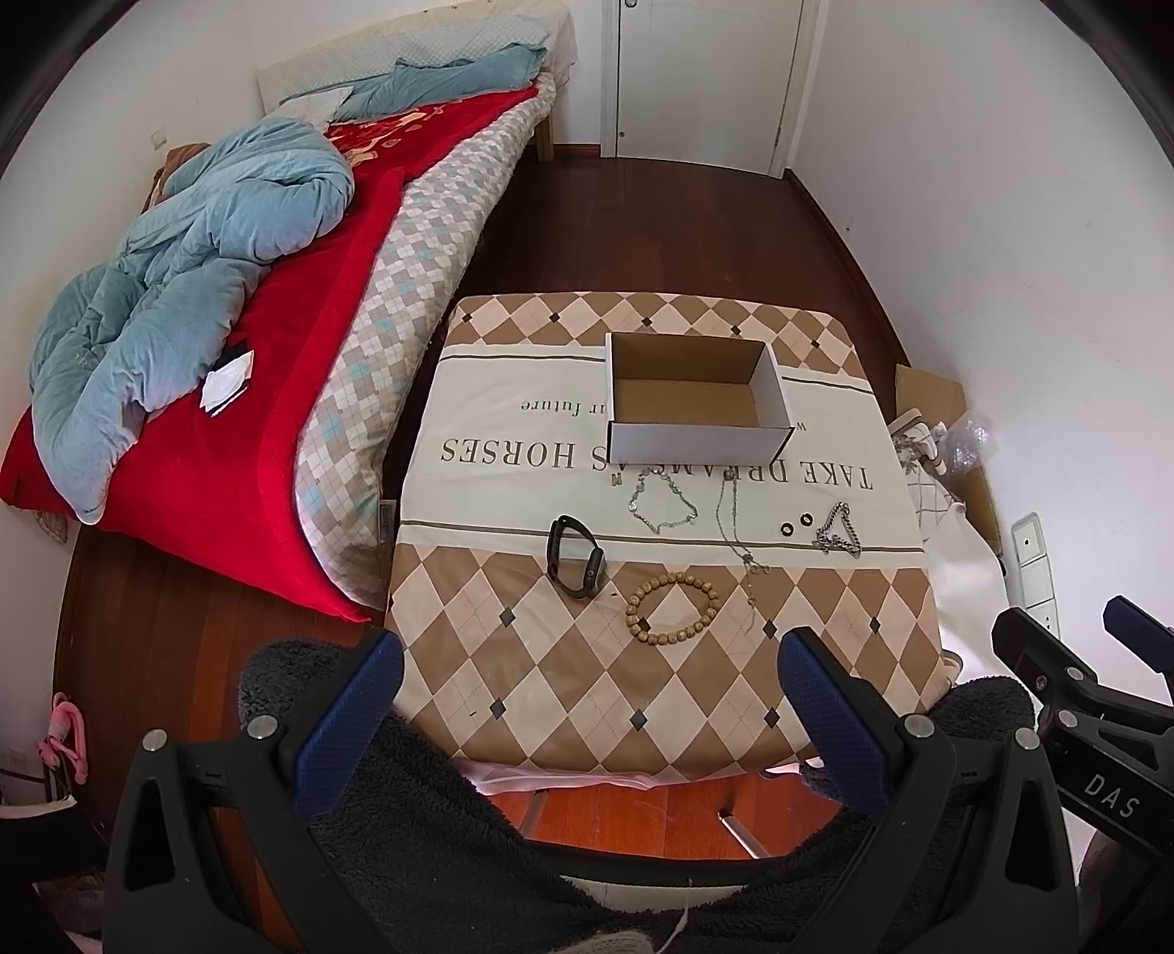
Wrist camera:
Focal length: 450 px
narrower than 10 cm, the black smartwatch? Write 1 for yes and 0 for no. Answer: 1
Would you say the diamond-patterned cloth at (425,253) or the cardboard box at (687,398) is farther from the camera? Answer: diamond-patterned cloth
